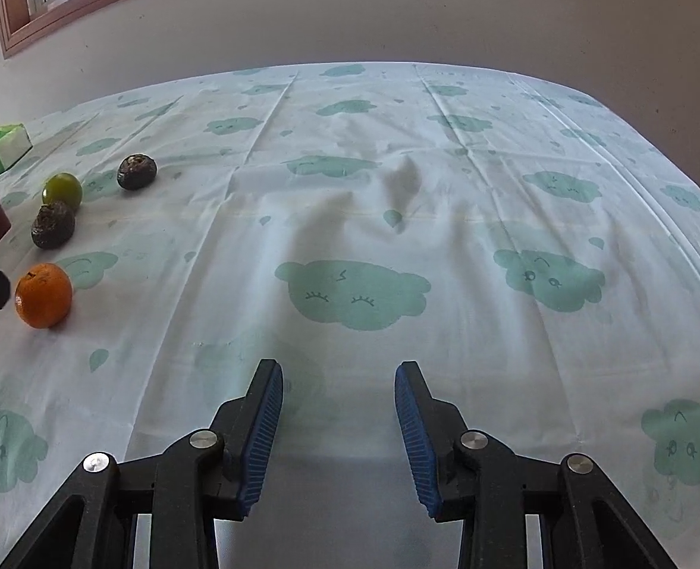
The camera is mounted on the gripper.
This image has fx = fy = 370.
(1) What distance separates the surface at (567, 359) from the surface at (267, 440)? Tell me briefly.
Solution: Approximately 13.1 cm.
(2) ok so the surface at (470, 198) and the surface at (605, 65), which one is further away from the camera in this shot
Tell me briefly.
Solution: The surface at (605, 65) is farther.
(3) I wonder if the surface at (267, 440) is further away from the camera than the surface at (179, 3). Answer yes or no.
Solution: no
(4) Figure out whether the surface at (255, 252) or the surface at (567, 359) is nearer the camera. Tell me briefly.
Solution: The closer one is the surface at (567, 359).
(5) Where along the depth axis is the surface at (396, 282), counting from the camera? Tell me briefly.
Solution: About 17.8 cm.
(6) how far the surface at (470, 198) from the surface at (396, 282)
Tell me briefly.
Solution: It comes to 9.6 cm.
